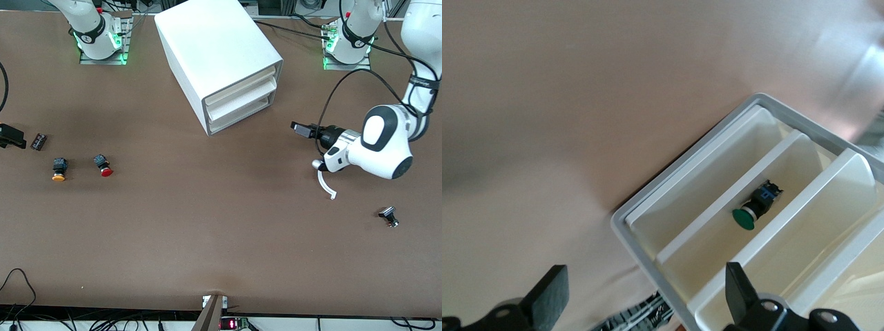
**Question:** Of the green-capped button at column 746, row 217 and point column 779, row 303, which lies nearer to the camera?
**Answer:** Point column 779, row 303

**Question:** Is point column 829, row 93 farther from the camera than point column 490, row 236, or is it the other way around?
**Answer:** Point column 829, row 93

**Question:** In this image, is point column 715, row 173 over 25 centimetres away from the camera? Return a boolean.
**Answer:** True

